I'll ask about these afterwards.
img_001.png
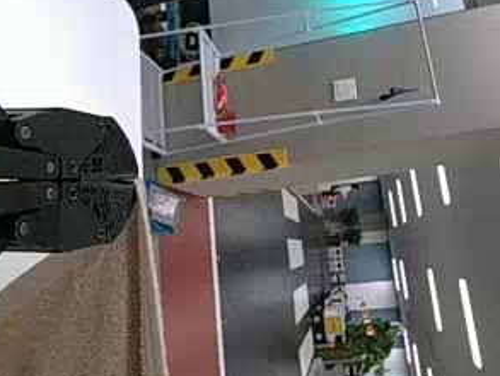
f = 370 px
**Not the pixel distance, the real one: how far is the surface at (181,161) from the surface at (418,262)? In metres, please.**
Close to 8.39 m.

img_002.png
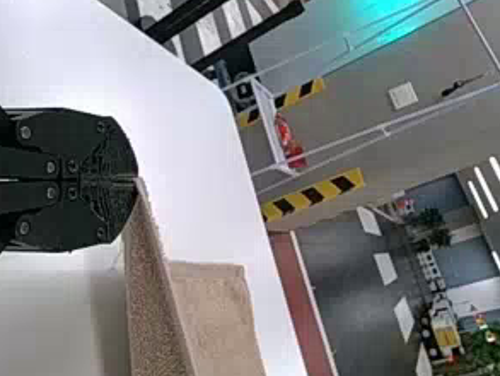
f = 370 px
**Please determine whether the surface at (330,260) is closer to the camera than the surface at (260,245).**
nope

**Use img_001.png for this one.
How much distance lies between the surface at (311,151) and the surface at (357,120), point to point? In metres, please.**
The distance is about 0.29 m.

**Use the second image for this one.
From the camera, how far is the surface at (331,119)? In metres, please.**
It's roughly 2.15 m from the lens.

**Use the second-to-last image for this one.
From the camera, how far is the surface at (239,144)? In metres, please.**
Close to 2.10 m.

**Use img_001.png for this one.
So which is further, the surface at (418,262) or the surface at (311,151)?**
Probably the surface at (418,262).

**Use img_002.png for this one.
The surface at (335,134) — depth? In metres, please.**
Maybe 2.12 m.

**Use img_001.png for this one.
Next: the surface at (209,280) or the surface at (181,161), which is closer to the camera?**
It looks like the surface at (181,161) is nearer.

